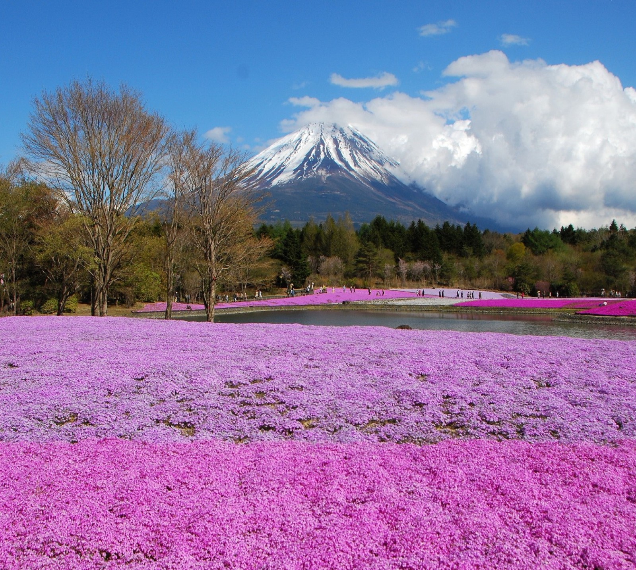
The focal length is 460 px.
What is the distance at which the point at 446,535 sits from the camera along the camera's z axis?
4.82m

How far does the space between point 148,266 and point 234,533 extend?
49920 mm

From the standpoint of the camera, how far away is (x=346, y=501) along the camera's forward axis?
18.1 ft

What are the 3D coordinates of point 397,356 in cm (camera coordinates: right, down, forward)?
(230, 207, 1324)

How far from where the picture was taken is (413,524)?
16.5 ft

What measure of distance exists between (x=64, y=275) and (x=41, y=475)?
127 feet

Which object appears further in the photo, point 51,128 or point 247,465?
point 51,128

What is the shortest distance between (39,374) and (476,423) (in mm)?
9861

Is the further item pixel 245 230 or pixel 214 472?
pixel 245 230

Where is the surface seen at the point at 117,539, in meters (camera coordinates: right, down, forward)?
(-2.12, 2.69, 4.83)

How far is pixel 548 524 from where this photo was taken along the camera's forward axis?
16.5 ft

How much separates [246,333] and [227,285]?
5252 centimetres

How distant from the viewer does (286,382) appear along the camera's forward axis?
34.3ft

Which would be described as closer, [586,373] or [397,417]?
[397,417]

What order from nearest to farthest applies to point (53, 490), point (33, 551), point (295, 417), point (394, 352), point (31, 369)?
point (33, 551), point (53, 490), point (295, 417), point (31, 369), point (394, 352)

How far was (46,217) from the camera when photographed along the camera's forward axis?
135ft

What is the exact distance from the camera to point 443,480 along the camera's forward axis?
6121 mm

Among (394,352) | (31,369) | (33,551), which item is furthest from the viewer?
(394,352)

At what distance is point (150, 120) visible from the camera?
90.1 feet

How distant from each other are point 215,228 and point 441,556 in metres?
26.8

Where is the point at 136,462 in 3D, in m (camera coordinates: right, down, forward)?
(-2.67, 2.61, 6.70)

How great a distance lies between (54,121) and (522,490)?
1145 inches

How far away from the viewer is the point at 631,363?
12656 millimetres
